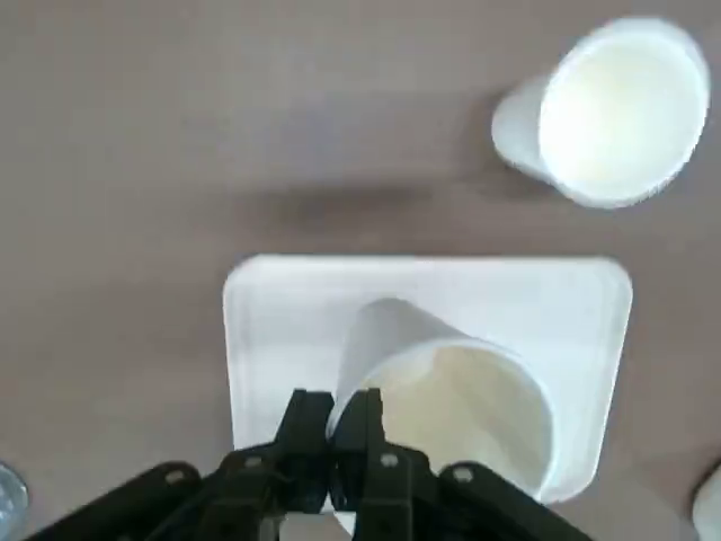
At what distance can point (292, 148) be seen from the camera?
29.4 cm

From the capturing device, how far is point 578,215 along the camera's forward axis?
317 millimetres

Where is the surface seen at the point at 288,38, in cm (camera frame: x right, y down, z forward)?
(-4.8, -15.1, 27.6)

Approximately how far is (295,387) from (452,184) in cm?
19.2

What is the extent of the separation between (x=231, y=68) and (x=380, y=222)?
140 millimetres

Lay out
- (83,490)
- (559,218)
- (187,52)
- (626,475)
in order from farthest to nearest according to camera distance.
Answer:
(626,475)
(83,490)
(559,218)
(187,52)

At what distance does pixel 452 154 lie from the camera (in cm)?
30.1

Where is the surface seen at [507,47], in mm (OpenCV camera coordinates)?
(94, -150, 285)

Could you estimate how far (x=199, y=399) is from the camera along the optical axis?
0.340m

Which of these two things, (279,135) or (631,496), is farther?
(631,496)

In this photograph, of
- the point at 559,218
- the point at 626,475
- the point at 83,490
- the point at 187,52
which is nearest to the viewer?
the point at 187,52

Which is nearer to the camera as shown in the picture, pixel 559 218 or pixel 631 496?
pixel 559 218

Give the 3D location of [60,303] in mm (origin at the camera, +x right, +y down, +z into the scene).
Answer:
(-221, 21, 315)

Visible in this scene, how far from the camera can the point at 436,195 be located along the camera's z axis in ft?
1.010

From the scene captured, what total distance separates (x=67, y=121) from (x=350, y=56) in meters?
0.190

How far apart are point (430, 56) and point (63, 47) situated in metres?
0.232

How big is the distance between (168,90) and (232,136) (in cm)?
4.9

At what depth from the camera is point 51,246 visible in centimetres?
30.3

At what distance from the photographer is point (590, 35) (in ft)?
0.936

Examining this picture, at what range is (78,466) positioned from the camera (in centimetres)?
35.1

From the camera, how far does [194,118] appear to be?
0.938ft

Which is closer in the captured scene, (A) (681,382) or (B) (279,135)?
(B) (279,135)

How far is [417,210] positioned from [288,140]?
0.100 m
